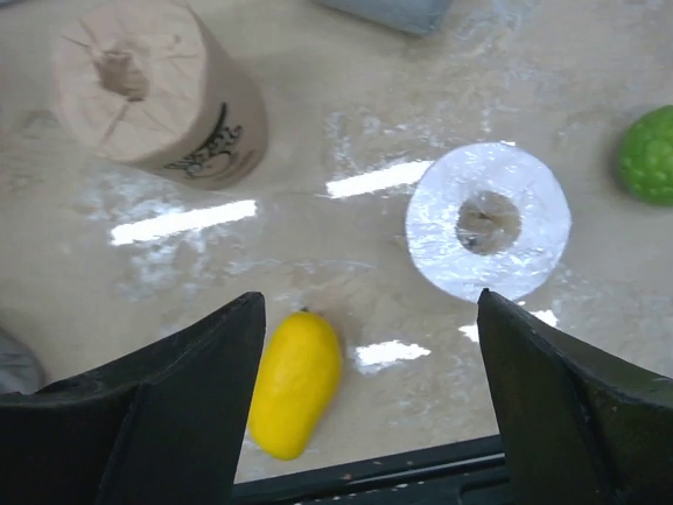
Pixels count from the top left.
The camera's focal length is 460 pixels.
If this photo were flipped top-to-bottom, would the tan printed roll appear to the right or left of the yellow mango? left
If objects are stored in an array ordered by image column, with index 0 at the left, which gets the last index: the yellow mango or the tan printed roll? the yellow mango
